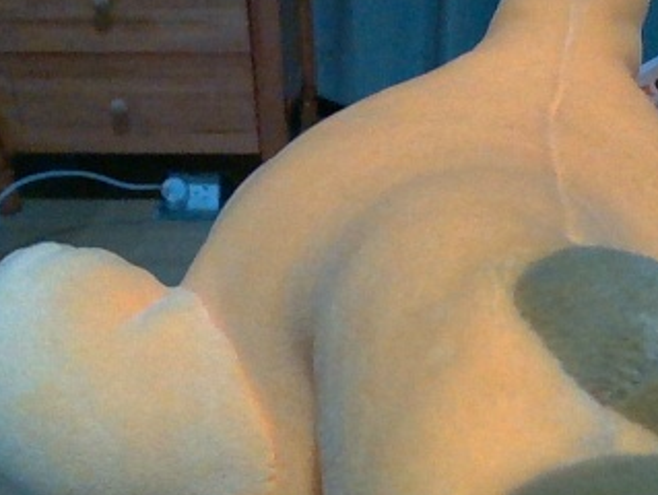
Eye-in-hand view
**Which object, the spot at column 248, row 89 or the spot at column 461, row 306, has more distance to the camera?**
Looks like the spot at column 248, row 89.

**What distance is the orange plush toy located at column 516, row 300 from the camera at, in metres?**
That's 0.069m.

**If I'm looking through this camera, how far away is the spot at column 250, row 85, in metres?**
Approximately 1.152m.

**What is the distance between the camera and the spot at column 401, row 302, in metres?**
0.080m, roughly.

